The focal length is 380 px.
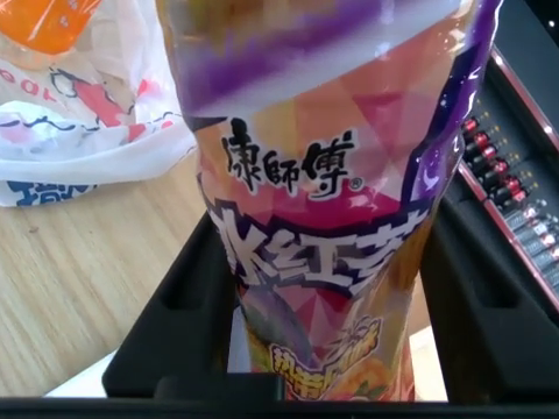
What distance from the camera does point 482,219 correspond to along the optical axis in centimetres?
186.9

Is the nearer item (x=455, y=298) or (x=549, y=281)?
(x=455, y=298)

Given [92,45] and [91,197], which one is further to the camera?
[92,45]

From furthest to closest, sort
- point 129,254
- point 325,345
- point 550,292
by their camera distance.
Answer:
point 550,292 > point 129,254 > point 325,345

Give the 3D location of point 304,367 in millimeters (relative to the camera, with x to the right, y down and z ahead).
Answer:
(6, 40, 96)

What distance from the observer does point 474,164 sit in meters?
1.800

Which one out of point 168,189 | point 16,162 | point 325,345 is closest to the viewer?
point 325,345

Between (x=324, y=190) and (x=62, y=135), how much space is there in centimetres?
17.1

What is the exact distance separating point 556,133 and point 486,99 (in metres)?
0.351

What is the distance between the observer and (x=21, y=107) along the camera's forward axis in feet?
0.587

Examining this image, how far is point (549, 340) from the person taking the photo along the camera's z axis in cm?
6.9

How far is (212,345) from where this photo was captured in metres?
0.075

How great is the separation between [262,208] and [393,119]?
0.088 ft

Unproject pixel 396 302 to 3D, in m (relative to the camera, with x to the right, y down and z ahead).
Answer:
(0.029, 0.023, 0.094)

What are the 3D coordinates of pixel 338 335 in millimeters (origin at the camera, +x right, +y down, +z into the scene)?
(14, 30, 89)

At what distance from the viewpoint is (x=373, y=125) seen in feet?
0.189

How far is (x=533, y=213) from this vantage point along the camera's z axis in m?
1.789

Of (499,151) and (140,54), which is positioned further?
(499,151)

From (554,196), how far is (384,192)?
2.175 metres

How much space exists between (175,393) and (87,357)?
155 millimetres

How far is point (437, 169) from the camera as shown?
0.069 meters

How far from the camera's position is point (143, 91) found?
0.337 m

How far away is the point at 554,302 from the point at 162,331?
221.8 centimetres
